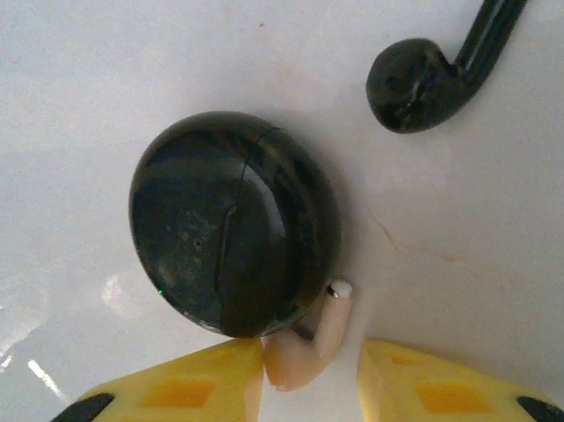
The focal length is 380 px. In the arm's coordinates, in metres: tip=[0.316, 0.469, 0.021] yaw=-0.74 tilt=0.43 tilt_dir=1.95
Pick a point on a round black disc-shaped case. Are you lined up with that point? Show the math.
Round black disc-shaped case: pixel (233, 224)
Where the gripper would land: (313, 355)
Gap right in the picture ≈ -0.009 m
Gap up in the picture ≈ 0.038 m
Picture right, in the arm's axes = (cos(yaw), sin(yaw)) = (cos(-0.74), sin(-0.74)) = (0.738, -0.674)
Picture up, in the arm's axes = (-sin(yaw), cos(yaw)) = (0.674, 0.738)
Move = gap right · picture right + gap up · picture up = -0.009 · (0.738, -0.674) + 0.038 · (0.674, 0.738) = (0.019, 0.034) m
New position = tip + move = (0.316, 0.469) + (0.019, 0.034) = (0.335, 0.503) m
Distance to move = √(0.019² + 0.034²) = 0.039 m
Lined up (within 0.02 m)? 0.039 ≥ 0.02, so no
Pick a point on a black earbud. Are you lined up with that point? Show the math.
Black earbud: pixel (422, 78)
Where the gripper would land: (313, 355)
Gap right in the picture ≈ 0.022 m
Gap up in the picture ≈ 0.063 m
Picture right, in the arm's axes = (cos(yaw), sin(yaw)) = (cos(-0.74), sin(-0.74)) = (0.738, -0.674)
Picture up, in the arm's axes = (-sin(yaw), cos(yaw)) = (0.674, 0.738)
Move = gap right · picture right + gap up · picture up = 0.022 · (0.738, -0.674) + 0.063 · (0.674, 0.738) = (0.059, 0.032) m
New position = tip + move = (0.316, 0.469) + (0.059, 0.032) = (0.375, 0.501) m
Distance to move = √(0.059² + 0.032²) = 0.067 m
Lined up (within 0.02 m)? 0.067 ≥ 0.02, so no
